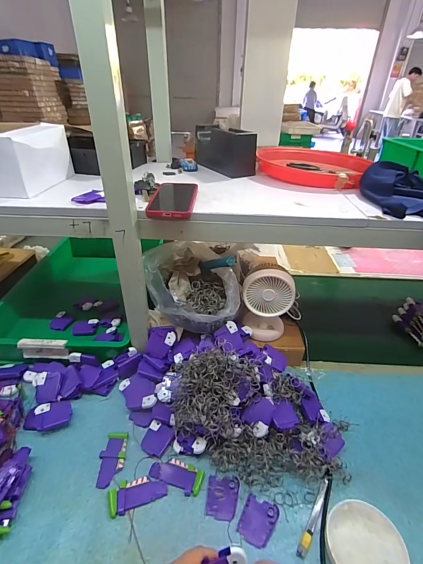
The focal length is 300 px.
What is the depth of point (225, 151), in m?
0.757
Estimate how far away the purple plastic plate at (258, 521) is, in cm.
46.4
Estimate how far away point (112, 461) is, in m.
0.525
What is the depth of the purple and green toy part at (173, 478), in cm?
51.3
